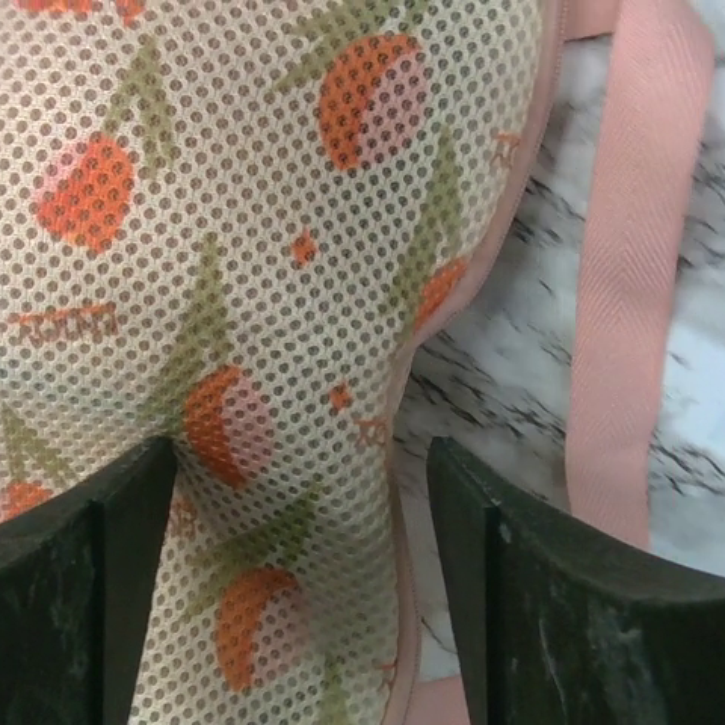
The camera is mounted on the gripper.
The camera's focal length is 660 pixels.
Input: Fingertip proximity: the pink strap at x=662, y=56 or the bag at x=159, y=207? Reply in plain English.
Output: Of the bag at x=159, y=207 and the pink strap at x=662, y=56, the fingertips are closer to the bag.
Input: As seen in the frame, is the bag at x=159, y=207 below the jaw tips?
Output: No.
